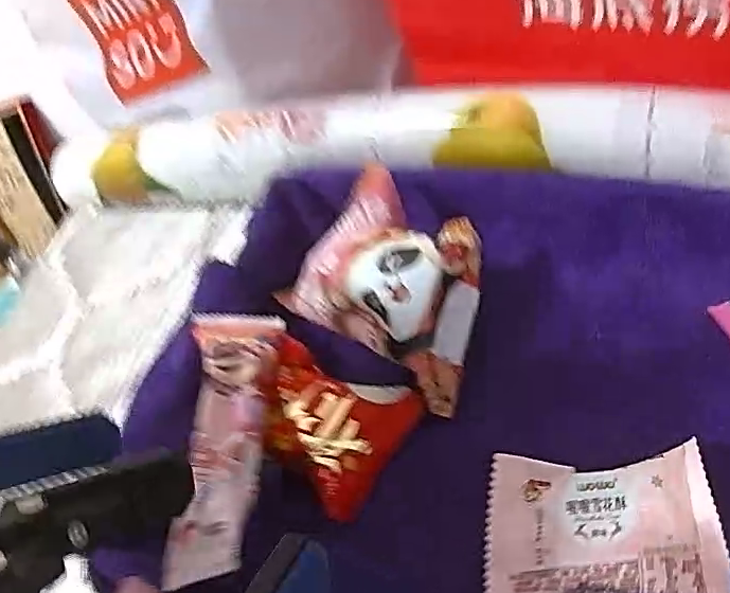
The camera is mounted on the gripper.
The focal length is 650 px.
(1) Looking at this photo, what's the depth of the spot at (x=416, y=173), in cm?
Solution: 29.4 centimetres
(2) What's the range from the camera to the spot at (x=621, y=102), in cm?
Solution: 24.0 centimetres
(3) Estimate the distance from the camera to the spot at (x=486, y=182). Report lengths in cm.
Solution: 27.7 centimetres
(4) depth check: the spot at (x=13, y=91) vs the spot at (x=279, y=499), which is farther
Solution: the spot at (x=13, y=91)
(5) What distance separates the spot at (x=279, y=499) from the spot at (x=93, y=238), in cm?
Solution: 28.2 centimetres
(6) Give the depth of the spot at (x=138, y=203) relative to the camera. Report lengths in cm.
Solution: 42.1 centimetres
